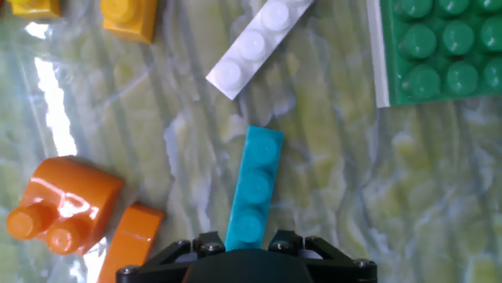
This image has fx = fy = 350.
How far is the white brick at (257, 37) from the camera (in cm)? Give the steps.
Physical span ≈ 3.0 cm
Edges: (246, 28), (272, 50)
Apparent span = √((272 - 246)² + (50 - 28)²) = 34 px
Distance from the camera = focal length × physical span / apparent span = 350 × 3.0 / 34 = 30.9 cm
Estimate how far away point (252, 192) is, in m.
0.290
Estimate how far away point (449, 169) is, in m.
0.353
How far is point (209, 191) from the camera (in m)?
0.340
